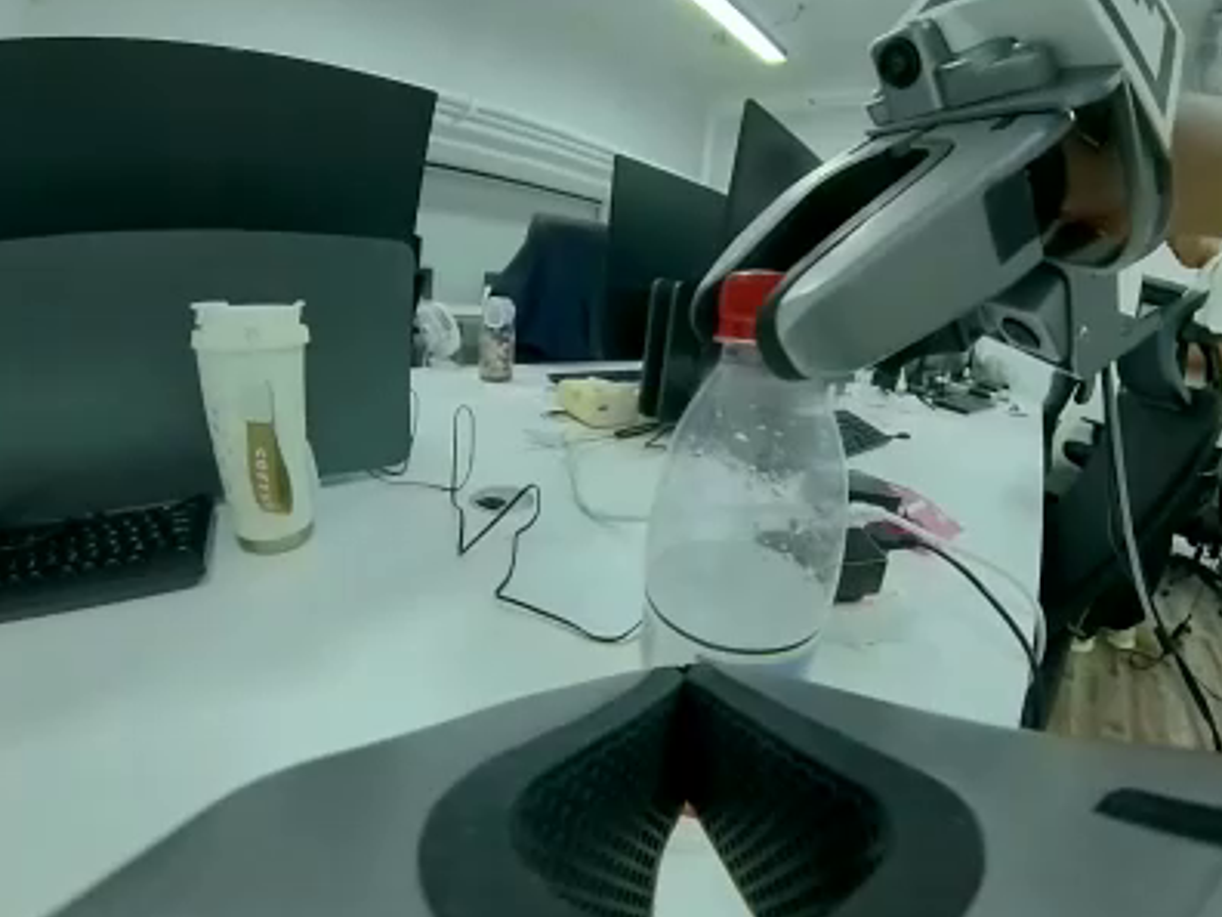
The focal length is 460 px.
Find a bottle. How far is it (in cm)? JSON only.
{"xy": [748, 514], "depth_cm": 12.4}
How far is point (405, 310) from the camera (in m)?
0.429
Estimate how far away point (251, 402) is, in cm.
25.9
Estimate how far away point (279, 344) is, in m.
0.270
